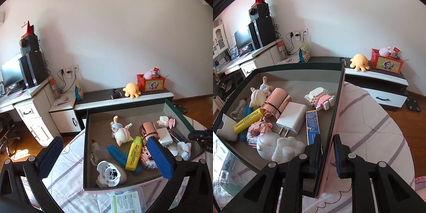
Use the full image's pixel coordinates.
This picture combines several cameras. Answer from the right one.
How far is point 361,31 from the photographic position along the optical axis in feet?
2.549

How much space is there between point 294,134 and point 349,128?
9.4 centimetres

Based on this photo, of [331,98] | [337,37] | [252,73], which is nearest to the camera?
[331,98]

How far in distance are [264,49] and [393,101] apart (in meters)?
1.504

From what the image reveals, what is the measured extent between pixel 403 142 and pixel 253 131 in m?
0.275

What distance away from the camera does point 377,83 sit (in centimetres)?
85.2

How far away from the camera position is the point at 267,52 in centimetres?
88.7

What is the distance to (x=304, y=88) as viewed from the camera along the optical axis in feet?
0.795

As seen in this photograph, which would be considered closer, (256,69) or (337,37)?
(256,69)

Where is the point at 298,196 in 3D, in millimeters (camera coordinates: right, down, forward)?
(-13, 51, 39)

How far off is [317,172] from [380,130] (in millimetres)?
134

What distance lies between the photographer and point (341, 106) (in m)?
0.193

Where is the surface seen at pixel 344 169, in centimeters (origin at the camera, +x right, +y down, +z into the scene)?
(1.9, 4.7, 6.3)

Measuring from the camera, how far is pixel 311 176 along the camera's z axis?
0.205 ft

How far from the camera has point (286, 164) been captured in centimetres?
7.2

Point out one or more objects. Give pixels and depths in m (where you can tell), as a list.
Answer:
- white charger (292, 117): 0.162 m
- bottle (238, 110)

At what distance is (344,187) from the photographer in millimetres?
102

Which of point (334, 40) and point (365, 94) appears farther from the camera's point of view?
point (334, 40)
